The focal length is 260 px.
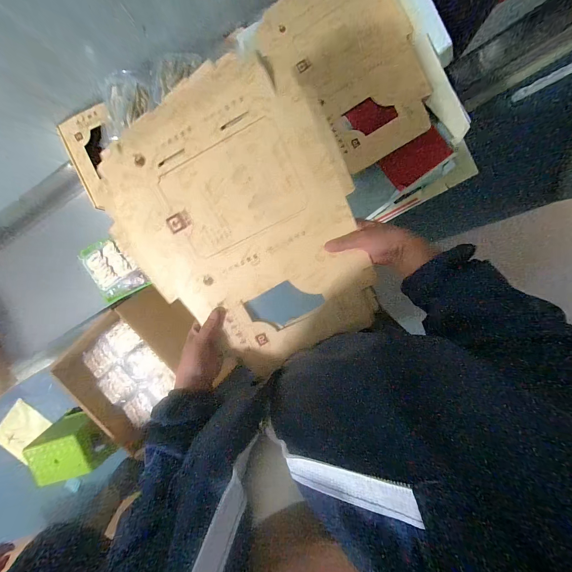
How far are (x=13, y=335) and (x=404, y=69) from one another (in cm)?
183.6

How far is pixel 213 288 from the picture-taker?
456mm

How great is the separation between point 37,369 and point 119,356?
594mm

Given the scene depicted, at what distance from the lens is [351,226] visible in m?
0.424

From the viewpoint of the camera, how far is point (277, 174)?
1.330 feet

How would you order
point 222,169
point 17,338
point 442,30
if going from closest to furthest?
point 222,169 < point 442,30 < point 17,338

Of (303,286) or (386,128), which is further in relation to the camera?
(386,128)

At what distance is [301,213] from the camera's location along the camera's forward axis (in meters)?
0.422

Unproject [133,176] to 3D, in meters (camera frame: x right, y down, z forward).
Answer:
(-0.243, -0.173, 0.416)

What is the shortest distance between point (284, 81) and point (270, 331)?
26.11 inches

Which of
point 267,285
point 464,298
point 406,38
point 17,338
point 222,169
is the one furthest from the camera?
point 17,338

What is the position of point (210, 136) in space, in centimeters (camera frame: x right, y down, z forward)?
(-11.4, -22.6, 39.6)

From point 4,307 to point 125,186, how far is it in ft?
4.088

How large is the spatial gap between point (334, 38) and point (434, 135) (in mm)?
378

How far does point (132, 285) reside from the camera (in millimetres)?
928

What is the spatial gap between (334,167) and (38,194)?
155.0cm

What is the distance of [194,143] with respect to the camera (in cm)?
39.9

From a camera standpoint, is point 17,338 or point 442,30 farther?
point 17,338

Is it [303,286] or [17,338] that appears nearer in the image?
[303,286]

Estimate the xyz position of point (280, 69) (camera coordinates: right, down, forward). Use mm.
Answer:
(-15, -575, 695)

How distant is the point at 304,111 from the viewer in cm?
38.5

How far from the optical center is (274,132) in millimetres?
387

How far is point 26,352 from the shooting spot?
127.9 cm
